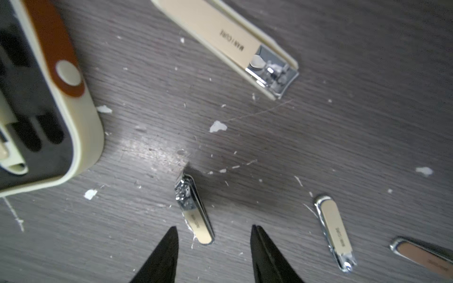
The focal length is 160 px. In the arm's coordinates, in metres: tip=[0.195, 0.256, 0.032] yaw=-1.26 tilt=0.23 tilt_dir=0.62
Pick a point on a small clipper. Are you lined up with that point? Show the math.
Small clipper: pixel (193, 210)
Where the gripper would land: (224, 209)
Gap right in the picture ≈ -0.021 m
Gap up in the picture ≈ -0.001 m
Picture right, in the arm's axes = (cos(yaw), sin(yaw)) = (cos(-1.26), sin(-1.26)) = (0.306, -0.952)
Picture up, in the arm's axes = (-sin(yaw), cos(yaw)) = (0.952, 0.306)
Move = gap right * picture right + gap up * picture up = -0.021 * (0.306, -0.952) + (-0.001) * (0.952, 0.306) = (-0.007, 0.020) m
New position = tip + move = (0.195, 0.256) + (-0.007, 0.020) = (0.188, 0.276) m
Distance to move = sqrt((-0.007)^2 + 0.020^2) = 0.021 m
Lined up (within 0.02 m)? 0.021 >= 0.02, so no
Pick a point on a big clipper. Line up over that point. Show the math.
Big clipper: pixel (230, 46)
Where the gripper would land: (224, 209)
Gap right in the picture ≈ 0.003 m
Gap up in the picture ≈ 0.096 m
Picture right, in the arm's axes = (cos(yaw), sin(yaw)) = (cos(-1.26), sin(-1.26)) = (0.306, -0.952)
Picture up, in the arm's axes = (-sin(yaw), cos(yaw)) = (0.952, 0.306)
Move = gap right * picture right + gap up * picture up = 0.003 * (0.306, -0.952) + 0.096 * (0.952, 0.306) = (0.092, 0.027) m
New position = tip + move = (0.195, 0.256) + (0.092, 0.027) = (0.287, 0.283) m
Distance to move = sqrt(0.092^2 + 0.027^2) = 0.096 m
Already lined up (within 0.02 m)? 0.096 >= 0.02, so no
